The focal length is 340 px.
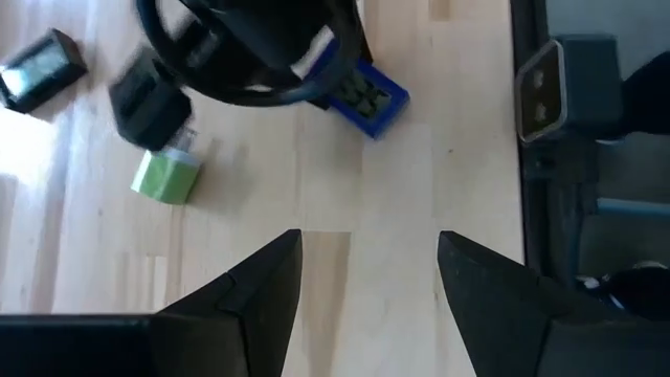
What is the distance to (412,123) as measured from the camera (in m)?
0.219

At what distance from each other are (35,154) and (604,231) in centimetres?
39.3

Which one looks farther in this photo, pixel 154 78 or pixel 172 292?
pixel 172 292

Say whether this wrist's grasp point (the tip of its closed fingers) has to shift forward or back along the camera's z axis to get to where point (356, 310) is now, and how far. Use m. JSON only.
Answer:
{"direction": "forward", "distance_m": 0.099}

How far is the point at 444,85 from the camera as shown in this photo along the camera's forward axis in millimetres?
220

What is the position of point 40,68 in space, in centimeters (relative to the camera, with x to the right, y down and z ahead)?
(-22.2, -9.2, 25.1)

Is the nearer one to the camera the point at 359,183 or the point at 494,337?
the point at 494,337

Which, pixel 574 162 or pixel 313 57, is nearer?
pixel 574 162

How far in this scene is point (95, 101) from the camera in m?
0.255

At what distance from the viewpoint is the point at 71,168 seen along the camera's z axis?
25.0 centimetres

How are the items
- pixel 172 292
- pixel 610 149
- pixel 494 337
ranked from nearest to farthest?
1. pixel 494 337
2. pixel 610 149
3. pixel 172 292

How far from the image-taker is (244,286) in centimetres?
6.9

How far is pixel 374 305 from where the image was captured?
0.680 ft

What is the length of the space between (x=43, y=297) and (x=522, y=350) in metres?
0.305

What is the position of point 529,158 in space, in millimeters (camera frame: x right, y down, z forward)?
(115, -20, 202)

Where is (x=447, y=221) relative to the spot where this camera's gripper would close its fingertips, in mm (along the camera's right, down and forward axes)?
(58, -1, 98)

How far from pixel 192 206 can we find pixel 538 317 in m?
0.220

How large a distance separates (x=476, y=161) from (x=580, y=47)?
77 millimetres

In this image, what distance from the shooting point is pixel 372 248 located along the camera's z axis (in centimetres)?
21.2

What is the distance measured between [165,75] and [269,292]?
12.1 centimetres

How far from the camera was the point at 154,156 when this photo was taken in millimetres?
208

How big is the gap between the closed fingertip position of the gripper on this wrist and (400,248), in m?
0.105

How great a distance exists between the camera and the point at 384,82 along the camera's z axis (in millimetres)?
213

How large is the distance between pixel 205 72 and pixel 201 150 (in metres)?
0.103

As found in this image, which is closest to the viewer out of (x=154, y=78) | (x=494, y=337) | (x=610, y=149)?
(x=494, y=337)

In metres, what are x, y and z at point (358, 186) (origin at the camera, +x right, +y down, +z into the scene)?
(0.014, -0.003, 0.218)

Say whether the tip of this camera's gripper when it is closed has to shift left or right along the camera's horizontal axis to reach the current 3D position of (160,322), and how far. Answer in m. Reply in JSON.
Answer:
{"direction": "left", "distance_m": 0.031}
